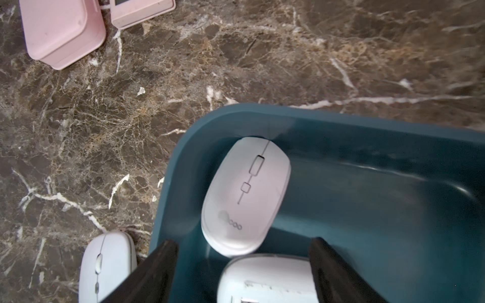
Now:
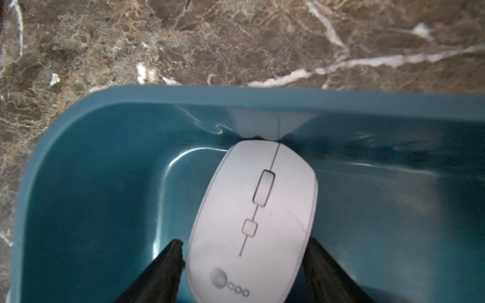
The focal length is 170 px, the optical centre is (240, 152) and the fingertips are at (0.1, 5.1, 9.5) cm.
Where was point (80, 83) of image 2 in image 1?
[161, 95]
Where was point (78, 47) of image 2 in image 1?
[162, 71]
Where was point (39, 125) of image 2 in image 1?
[123, 123]
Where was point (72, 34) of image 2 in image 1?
[160, 62]
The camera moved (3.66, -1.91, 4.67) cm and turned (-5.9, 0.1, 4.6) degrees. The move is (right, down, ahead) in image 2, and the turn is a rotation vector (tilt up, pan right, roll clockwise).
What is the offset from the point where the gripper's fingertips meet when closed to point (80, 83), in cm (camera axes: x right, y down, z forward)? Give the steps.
Match in image 1: (161, 95)
Lens distortion: small
Corrected for the turn = (161, 95) rotated by (5.9, -0.1, -4.6) degrees = (152, 82)
Parallax in x = 152 - 80 = 72 px
Pixels from centre = 152 - 240 = -88 px
Depth = (focal length · move right - pixels from centre · move ahead) / parallax = (170 · 3.66 - (-88) · 4.67) / 72 = (622.2 - (-410.96)) / 72 = 1033.16 / 72 = 14.3 cm
Right of the camera ≈ -13.5 cm
Down from the camera ≈ -5.4 cm
From the fingertips = (right, down, depth) - fingertips = (-13.5, -5.4, 14.3) - (0.1, 5.1, 9.5) = (-13.6, -10.5, 4.8) cm
Between the fingers? no
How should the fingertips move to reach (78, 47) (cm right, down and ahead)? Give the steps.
Match in image 1: (162, 71)
Lens distortion: small
Corrected for the turn = (162, 71) rotated by (5.9, -0.1, -4.6) degrees = (150, 55)
Parallax in x = 150 - 78 = 72 px
Pixels from centre = 150 - 240 = -90 px
Depth = (focal length · move right - pixels from centre · move ahead) / parallax = (170 · 3.66 - (-90) · 4.67) / 72 = (622.2 - (-420.3)) / 72 = 1042.5 / 72 = 14.5 cm
Right of the camera ≈ -13.9 cm
Down from the camera ≈ -8.4 cm
From the fingertips = (right, down, depth) - fingertips = (-13.9, -8.4, 14.5) - (0.1, 5.1, 9.5) = (-14.0, -13.5, 5.0) cm
Between the fingers? no
